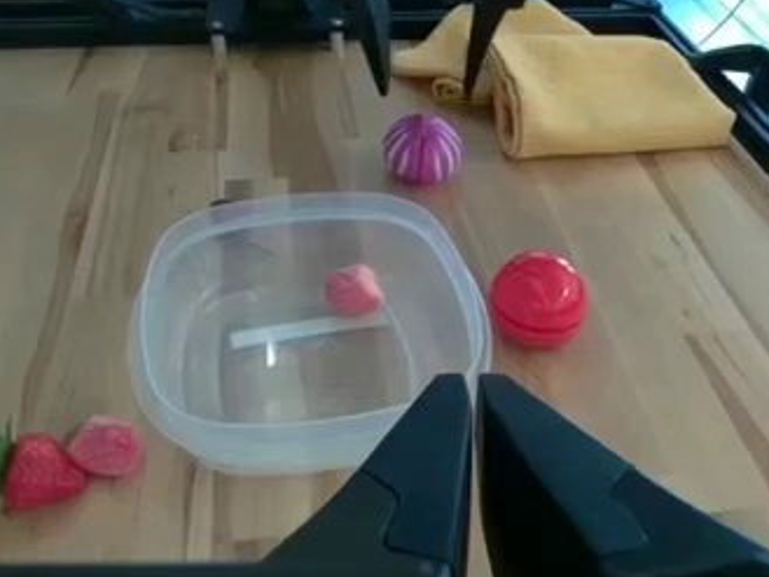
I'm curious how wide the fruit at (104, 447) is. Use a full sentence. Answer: In reality, the fruit at (104, 447) is 34 mm wide.
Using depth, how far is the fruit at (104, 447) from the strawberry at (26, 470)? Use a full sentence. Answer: The real-world distance between the fruit at (104, 447) and the strawberry at (26, 470) is approximately 34 mm.
